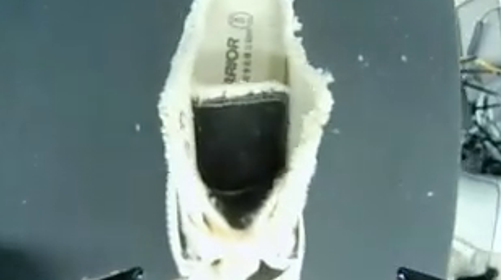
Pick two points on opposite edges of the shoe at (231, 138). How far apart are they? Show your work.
Physical span ≈ 7.7 cm
Endpoints: (163, 126), (316, 154)
Apparent span = sqrt((316 - 163)^2 + (154 - 126)^2) = 156 px
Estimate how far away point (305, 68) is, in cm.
18.3
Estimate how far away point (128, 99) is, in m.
0.248
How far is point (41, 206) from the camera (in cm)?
24.2
